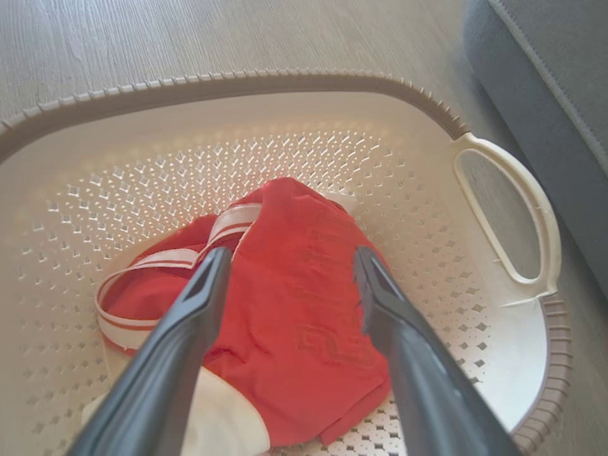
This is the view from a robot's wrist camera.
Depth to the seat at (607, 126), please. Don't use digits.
thirty centimetres
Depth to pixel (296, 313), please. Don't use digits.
twenty-three centimetres
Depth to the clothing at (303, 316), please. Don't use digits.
twenty-three centimetres
